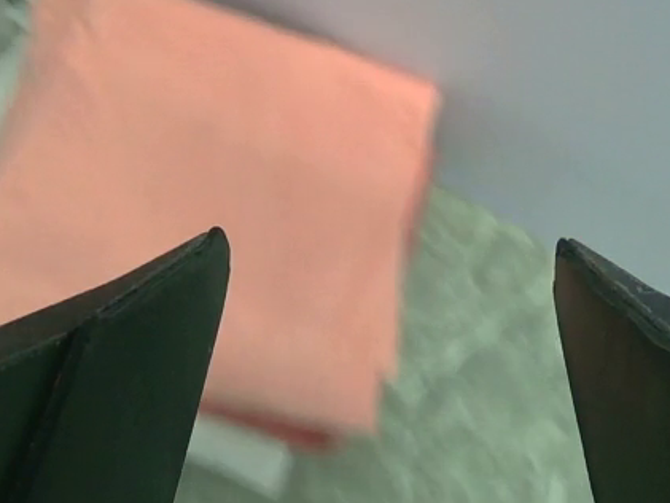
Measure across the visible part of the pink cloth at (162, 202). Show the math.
Real size ≈ 23.8 cm
Opposite edges: (0, 147), (399, 284)
Size in pixels = sqrt((399 - 0)^2 + (284 - 147)^2) = 422 px
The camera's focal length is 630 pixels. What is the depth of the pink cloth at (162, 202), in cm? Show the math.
Distance from the camera = focal length * real size / size in pixels = 630 * 23.8 / 422 = 35.5 cm
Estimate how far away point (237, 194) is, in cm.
37.1
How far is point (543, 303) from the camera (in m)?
0.51
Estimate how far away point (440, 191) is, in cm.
49.9
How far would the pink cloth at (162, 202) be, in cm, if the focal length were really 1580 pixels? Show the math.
Distance from the camera = focal length * real size / size in pixels = 1580 * 23.8 / 422 = 89.1 cm
